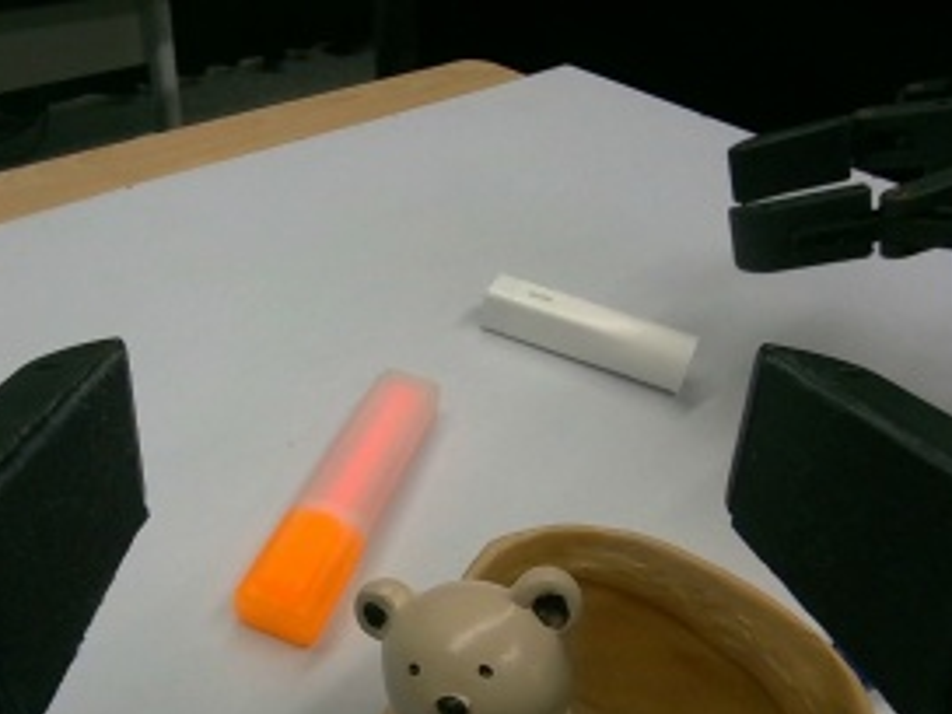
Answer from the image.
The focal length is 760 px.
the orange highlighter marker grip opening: 2.4 cm
